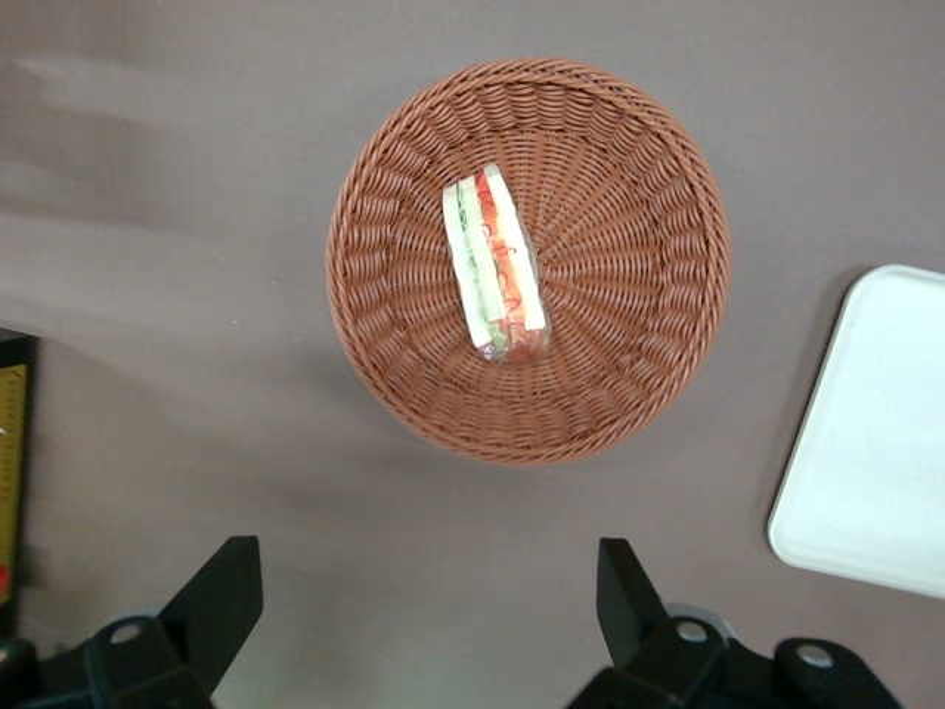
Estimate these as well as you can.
(1) If the jaws kept going straight ahead, would they pass within 5 centimeters of the sandwich at (493, 266)? Return a boolean.
Solution: false
(2) What is the separation between the fingertips and the basket at (620, 222), in centimeters?
Solution: 34.7 centimeters in a straight line.
(3) Report the depth value at the sandwich at (493, 266). [centimeters]
Solution: Approximately 36.9 centimeters.
